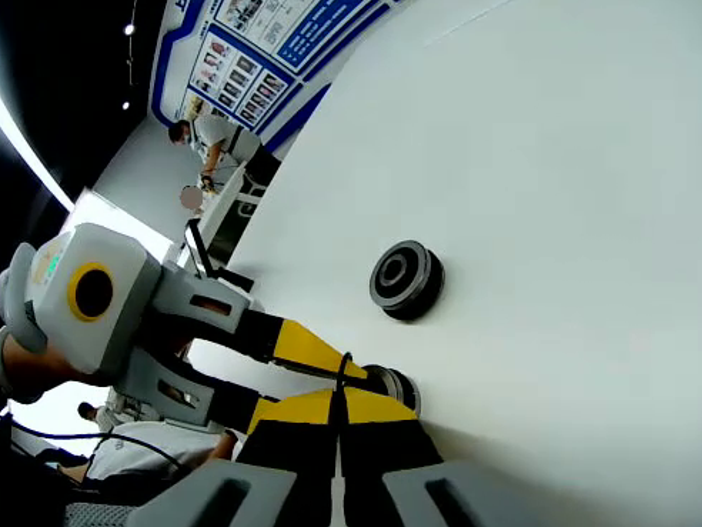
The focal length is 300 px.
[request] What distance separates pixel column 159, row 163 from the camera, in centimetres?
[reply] 349.1 centimetres
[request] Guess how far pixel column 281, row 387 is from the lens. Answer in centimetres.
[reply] 22.8 centimetres
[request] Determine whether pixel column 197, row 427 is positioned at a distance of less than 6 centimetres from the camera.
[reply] No
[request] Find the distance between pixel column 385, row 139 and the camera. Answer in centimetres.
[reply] 31.4 centimetres
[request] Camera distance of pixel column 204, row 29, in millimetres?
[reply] 1978 millimetres
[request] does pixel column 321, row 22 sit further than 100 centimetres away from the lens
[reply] Yes
